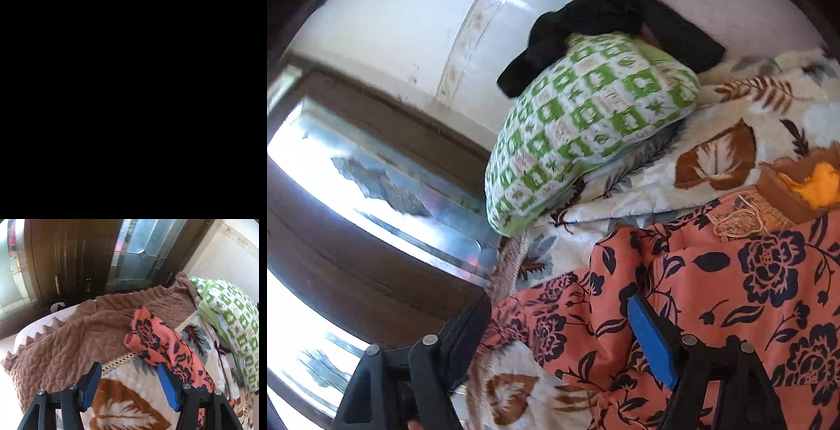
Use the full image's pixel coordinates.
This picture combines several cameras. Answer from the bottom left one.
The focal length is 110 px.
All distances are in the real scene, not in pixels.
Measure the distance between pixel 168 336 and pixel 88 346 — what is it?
151 mm

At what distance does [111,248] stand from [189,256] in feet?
2.003

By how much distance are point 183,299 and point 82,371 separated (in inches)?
14.44

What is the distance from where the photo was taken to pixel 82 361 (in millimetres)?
157

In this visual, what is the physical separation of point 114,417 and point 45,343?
154mm

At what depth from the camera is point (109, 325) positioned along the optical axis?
0.203 metres

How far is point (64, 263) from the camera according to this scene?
1.288ft

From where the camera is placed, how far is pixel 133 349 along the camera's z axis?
18.0cm

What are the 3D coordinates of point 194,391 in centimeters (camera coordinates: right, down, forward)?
(4.7, 4.6, 6.0)

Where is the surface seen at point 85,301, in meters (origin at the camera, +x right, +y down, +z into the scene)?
(-0.084, -0.045, 0.205)

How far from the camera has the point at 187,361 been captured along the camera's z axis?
197mm

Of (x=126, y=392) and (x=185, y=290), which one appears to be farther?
(x=185, y=290)

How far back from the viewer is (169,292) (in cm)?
34.3

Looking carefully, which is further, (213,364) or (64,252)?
(64,252)

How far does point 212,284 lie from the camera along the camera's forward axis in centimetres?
30.2

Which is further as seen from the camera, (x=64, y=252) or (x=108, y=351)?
(x=64, y=252)

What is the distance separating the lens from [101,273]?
55.7cm
